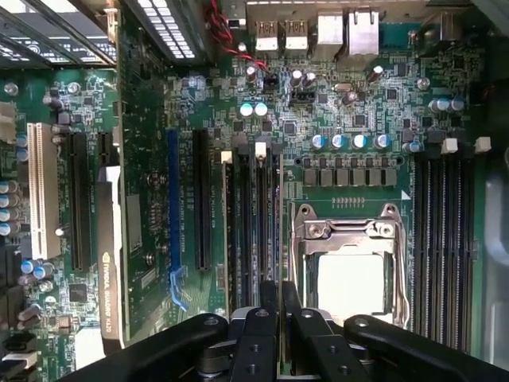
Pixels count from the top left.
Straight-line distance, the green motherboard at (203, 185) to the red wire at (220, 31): 9.3 centimeters.
